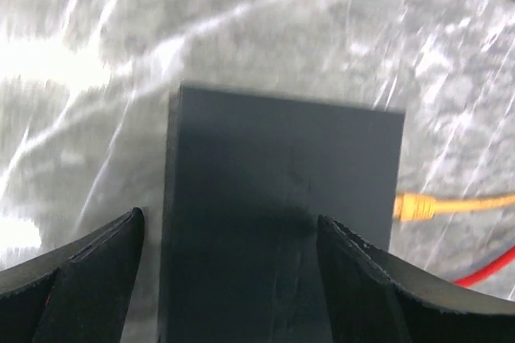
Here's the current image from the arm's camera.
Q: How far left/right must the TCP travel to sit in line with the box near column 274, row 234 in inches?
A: right by 0.7 inches
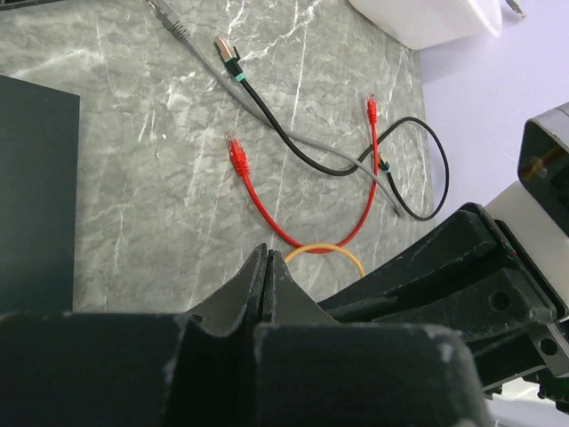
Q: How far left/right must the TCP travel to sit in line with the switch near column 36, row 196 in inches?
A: left by 5.4 inches
